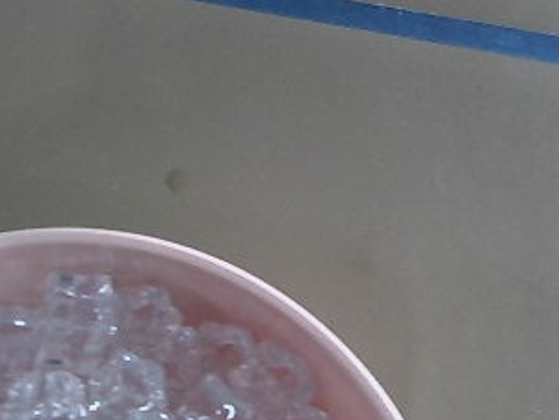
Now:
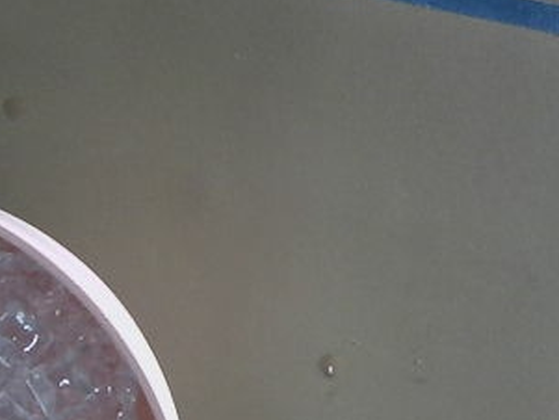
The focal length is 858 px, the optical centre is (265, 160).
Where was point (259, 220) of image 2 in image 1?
[430, 287]
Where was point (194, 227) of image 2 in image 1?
[364, 297]
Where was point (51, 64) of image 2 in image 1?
[215, 136]
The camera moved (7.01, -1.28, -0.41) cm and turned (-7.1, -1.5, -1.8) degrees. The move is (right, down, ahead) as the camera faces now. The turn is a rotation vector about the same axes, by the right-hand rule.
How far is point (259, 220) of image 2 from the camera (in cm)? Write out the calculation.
In image 1: (430, 287)
Lens distortion: small
With the camera's turn undone = (430, 287) rotated by (7.1, 1.5, 1.8) degrees = (449, 186)
Shift in x = 449 - 259 = 190 px
Pixels from centre = 449 - 265 = 184 px
Depth = (focal length · move right - pixels from centre · move ahead) / shift = (858 · 7.01 - 184 · (-0.41)) / 190 = (6014.58 - (-75.44)) / 190 = 6090.02 / 190 = 32.1 cm
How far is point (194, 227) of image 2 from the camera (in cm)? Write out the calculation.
In image 1: (364, 297)
Lens distortion: small
With the camera's turn undone = (364, 297) rotated by (7.1, 1.5, 1.8) degrees = (383, 193)
Shift in x = 383 - 194 = 189 px
Pixels from centre = 383 - 265 = 118 px
Depth = (focal length · move right - pixels from centre · move ahead) / shift = (858 · 7.01 - 118 · (-0.41)) / 189 = (6014.58 - (-48.38)) / 189 = 6062.96 / 189 = 32.1 cm
